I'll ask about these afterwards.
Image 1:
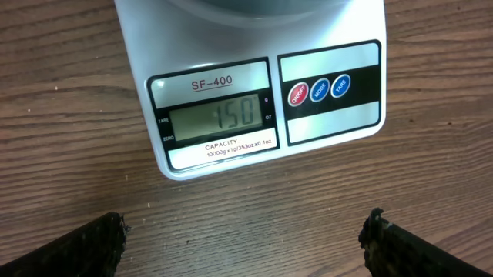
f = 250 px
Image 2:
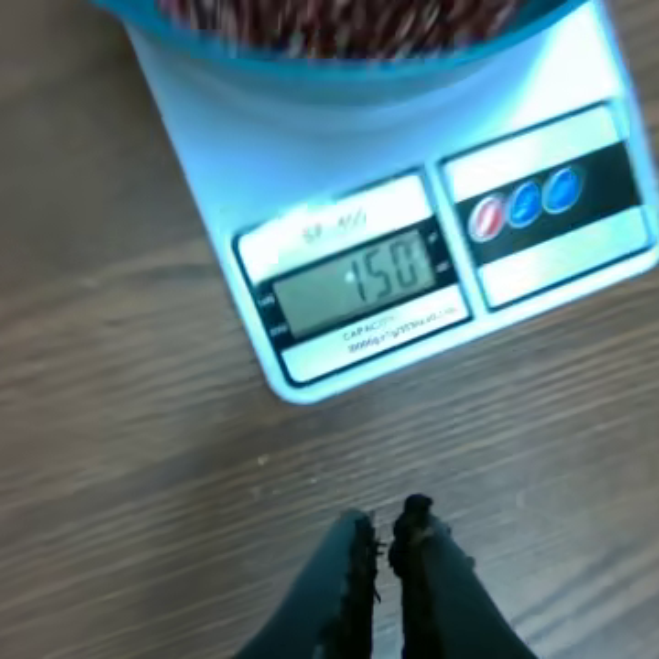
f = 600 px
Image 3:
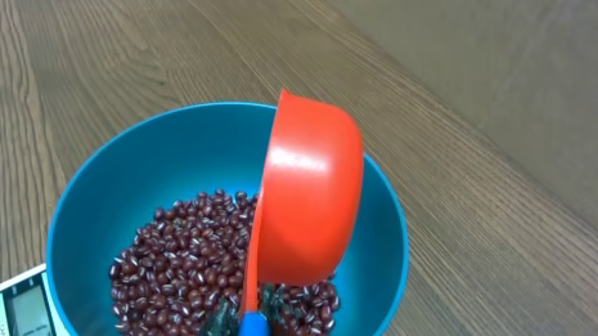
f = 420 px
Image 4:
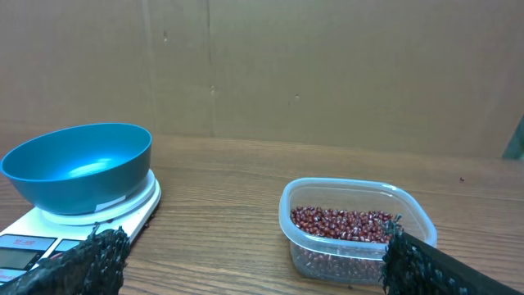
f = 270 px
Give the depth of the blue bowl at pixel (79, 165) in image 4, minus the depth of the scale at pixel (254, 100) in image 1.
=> 25.5 cm
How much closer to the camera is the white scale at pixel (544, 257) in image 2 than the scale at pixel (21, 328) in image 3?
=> 3.3 cm
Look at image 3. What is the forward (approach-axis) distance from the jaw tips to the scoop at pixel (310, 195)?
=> 3.0 cm
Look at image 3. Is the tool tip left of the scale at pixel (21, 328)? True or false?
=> False
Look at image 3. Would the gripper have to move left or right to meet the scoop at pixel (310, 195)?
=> Right
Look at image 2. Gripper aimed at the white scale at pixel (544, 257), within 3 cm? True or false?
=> False
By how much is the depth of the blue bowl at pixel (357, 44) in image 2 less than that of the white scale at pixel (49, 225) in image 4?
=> 16.1 cm
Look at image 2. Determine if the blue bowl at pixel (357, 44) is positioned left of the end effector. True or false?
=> True
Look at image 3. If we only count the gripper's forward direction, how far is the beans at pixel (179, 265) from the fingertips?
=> 12.3 cm
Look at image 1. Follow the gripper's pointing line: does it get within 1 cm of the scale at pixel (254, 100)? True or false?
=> False
